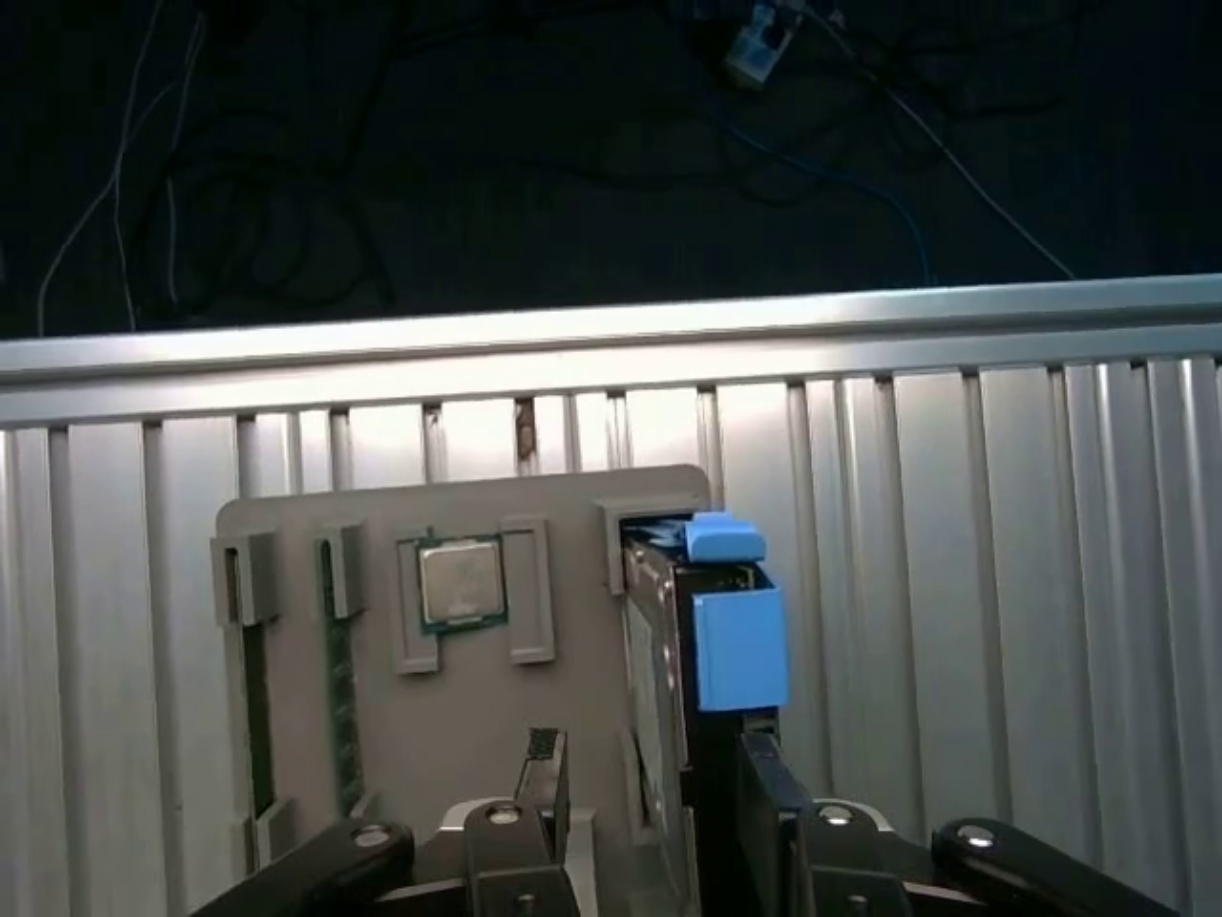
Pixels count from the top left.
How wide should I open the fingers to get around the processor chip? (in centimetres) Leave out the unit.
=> 3.4
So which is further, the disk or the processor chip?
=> processor chip
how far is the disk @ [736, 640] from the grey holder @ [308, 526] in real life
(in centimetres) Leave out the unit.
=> 21.4
